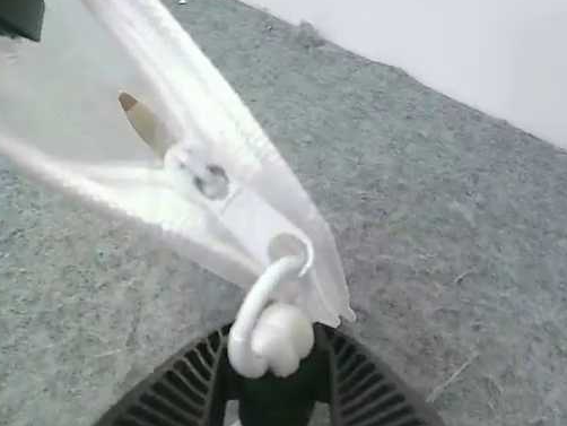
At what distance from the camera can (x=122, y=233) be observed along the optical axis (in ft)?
1.000

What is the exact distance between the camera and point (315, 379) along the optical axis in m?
0.112

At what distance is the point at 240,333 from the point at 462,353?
0.181 m

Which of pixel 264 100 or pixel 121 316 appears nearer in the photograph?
pixel 121 316

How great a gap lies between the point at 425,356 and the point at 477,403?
0.032m

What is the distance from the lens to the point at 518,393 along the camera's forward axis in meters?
0.239

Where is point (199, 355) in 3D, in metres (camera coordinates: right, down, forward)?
(-0.018, 0.031, 0.111)

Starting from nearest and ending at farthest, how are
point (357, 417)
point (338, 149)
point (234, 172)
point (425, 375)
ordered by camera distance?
1. point (357, 417)
2. point (234, 172)
3. point (425, 375)
4. point (338, 149)

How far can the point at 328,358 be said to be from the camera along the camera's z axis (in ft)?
0.370

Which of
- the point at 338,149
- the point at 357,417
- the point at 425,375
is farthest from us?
the point at 338,149

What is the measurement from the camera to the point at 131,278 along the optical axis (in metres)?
0.284

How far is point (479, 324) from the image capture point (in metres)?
0.264

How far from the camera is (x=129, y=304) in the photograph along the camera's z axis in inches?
10.74

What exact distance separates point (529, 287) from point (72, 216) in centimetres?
27.1

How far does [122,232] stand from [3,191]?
0.284 feet

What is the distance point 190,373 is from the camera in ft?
0.340

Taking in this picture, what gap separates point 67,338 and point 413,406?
0.217m

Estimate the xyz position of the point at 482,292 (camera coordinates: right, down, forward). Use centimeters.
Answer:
(11.1, 4.4, 27.9)

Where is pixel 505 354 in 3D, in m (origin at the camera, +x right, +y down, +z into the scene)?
(0.113, 0.072, 0.252)

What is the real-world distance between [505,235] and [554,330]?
0.066 meters

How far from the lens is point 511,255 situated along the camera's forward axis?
0.975 feet

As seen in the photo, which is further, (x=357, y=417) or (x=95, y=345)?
(x=95, y=345)

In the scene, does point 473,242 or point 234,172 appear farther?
point 473,242
